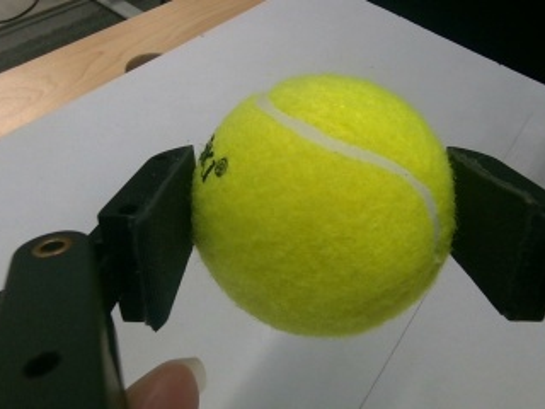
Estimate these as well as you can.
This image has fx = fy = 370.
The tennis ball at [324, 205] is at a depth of 7.9 centimeters.
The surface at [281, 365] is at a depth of 19.8 centimeters.
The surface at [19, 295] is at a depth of 6.3 centimeters.
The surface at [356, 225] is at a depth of 7.9 centimeters.
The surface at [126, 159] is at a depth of 27.4 centimeters.
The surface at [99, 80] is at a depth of 35.7 centimeters.
